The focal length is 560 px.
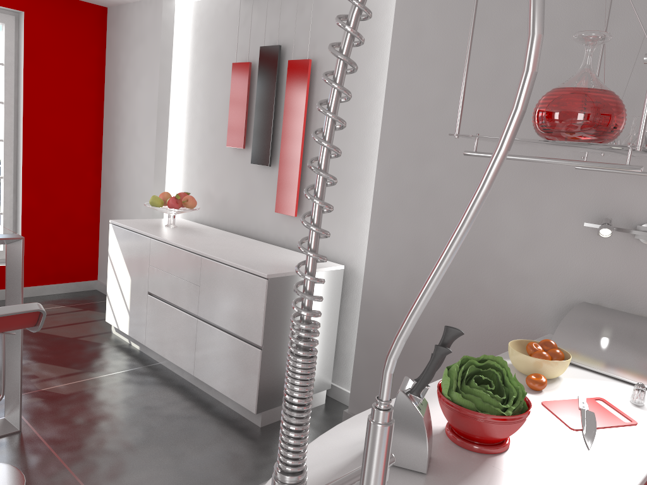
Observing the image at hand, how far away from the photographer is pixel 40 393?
10.6 ft

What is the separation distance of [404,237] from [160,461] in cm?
163

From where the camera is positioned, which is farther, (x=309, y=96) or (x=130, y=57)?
(x=130, y=57)

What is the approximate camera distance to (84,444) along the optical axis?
9.09ft

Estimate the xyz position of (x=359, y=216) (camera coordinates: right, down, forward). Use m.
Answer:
(0.21, -0.16, 3.37)

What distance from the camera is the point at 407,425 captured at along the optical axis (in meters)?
1.22

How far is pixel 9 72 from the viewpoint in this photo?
4641mm

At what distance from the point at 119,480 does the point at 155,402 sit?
2.53 feet

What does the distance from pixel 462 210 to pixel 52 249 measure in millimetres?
3930

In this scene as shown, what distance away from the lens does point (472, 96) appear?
8.50ft

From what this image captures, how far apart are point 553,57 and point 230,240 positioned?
2293mm

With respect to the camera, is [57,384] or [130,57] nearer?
[57,384]

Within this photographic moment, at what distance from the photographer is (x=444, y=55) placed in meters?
2.68

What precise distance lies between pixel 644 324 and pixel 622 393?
1.21ft

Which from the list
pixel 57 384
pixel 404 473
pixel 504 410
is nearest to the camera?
pixel 404 473

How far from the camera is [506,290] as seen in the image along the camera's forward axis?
2.52 m

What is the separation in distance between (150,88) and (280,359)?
2.66 meters

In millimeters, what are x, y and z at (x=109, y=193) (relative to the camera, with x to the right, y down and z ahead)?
(-1967, -450, 5154)

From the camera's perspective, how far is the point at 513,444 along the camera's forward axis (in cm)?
140

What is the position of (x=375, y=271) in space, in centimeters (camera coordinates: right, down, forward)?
(28, 16, 304)

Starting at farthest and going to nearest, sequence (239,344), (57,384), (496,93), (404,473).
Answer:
(57,384) → (239,344) → (496,93) → (404,473)

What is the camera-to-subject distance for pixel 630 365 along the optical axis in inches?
75.0

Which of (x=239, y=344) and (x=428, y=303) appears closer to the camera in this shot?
(x=428, y=303)
